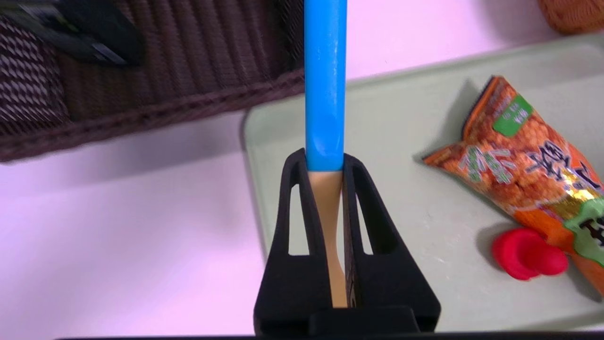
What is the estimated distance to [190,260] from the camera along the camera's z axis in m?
0.295

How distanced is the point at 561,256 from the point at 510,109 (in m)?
0.128

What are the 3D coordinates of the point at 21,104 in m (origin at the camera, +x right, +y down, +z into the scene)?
(-0.242, -0.058, 0.260)

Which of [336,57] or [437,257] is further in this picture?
[437,257]

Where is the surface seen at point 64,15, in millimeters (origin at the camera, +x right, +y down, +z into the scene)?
(-168, -110, 213)

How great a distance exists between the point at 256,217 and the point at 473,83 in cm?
25.5

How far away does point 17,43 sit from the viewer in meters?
0.268

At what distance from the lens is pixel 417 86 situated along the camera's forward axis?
30.4cm

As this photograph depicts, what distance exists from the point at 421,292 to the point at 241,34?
301mm

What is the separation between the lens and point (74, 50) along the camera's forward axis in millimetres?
264

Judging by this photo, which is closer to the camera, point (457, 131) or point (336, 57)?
point (336, 57)

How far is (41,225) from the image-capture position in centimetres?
30.2

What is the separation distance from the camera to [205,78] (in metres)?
0.300

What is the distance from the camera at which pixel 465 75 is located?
0.304 metres

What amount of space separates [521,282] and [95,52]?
1.451 ft

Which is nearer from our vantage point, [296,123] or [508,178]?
[508,178]

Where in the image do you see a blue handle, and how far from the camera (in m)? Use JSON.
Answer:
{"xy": [324, 71], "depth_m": 0.100}

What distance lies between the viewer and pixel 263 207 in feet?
0.969
